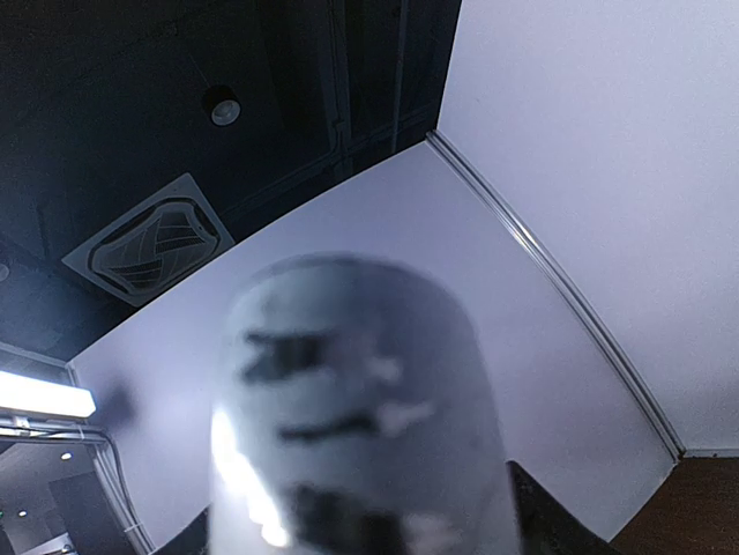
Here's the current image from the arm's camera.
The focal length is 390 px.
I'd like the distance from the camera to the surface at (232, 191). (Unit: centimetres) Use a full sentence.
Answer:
The z-distance from the camera to the surface at (232, 191) is 238.1 centimetres.
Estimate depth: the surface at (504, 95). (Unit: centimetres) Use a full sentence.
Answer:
The range from the camera to the surface at (504, 95) is 63.7 centimetres.
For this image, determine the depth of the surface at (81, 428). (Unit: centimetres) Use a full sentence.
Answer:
Relative to the camera, the surface at (81, 428) sits at a depth of 56.0 centimetres.
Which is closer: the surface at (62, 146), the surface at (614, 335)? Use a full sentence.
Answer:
The surface at (62, 146) and the surface at (614, 335) differ in depth, and the closer of them is the surface at (614, 335).
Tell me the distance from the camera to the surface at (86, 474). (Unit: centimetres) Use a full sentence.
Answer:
The range from the camera to the surface at (86, 474) is 60.1 centimetres.
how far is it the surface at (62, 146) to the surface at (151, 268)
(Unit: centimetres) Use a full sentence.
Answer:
Between the surface at (62, 146) and the surface at (151, 268), the distance is 97.0 centimetres.
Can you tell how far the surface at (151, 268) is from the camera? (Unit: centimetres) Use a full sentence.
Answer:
Relative to the camera, the surface at (151, 268) sits at a depth of 213.0 centimetres.
